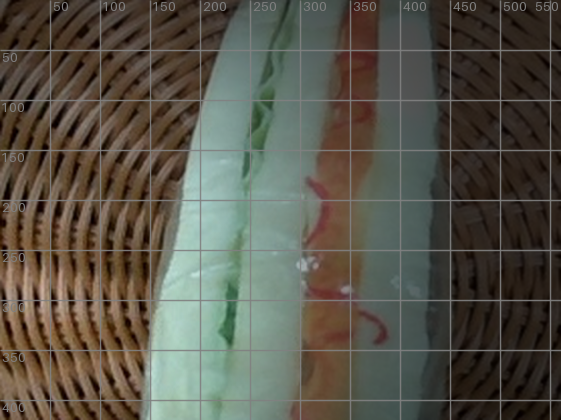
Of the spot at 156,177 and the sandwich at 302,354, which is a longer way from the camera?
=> The spot at 156,177.
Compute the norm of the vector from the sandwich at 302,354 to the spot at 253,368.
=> 0.8 centimeters.
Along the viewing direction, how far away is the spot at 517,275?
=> 21.2 centimeters.
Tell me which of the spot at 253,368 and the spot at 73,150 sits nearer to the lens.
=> The spot at 253,368.
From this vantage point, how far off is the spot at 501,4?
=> 19.9 centimeters.
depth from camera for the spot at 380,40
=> 16.4 centimeters.
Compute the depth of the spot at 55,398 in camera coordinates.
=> 22.9 centimeters.
